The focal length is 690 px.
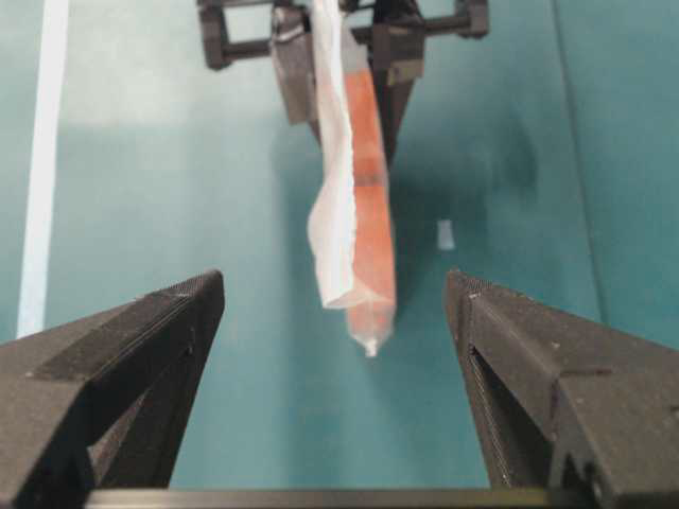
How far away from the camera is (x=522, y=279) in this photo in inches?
16.24

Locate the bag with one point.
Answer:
[354,211]

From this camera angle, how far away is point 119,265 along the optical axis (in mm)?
434

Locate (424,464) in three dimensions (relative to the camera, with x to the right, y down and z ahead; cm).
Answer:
(5.0, 11.3, 38.7)

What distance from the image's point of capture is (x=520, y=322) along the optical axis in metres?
0.106

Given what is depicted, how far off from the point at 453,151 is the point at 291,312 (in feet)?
0.476

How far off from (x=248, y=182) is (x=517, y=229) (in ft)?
0.559

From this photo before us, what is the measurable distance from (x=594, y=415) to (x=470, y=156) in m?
0.373

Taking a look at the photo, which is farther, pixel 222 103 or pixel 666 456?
pixel 222 103

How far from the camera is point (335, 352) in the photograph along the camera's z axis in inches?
16.04

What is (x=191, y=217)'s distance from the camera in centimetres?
43.8

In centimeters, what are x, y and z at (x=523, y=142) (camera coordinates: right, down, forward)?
(11.9, -7.7, 43.7)

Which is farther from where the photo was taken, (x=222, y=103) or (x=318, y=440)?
(x=222, y=103)

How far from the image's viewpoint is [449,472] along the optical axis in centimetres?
38.5

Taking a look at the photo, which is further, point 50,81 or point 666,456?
point 50,81

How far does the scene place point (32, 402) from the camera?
3.17 inches

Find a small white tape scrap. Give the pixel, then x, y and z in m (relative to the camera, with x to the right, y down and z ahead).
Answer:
(448, 233), at (0.069, -0.019, 0.424)

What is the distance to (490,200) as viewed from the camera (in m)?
0.428

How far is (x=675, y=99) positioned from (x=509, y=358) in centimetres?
40.4
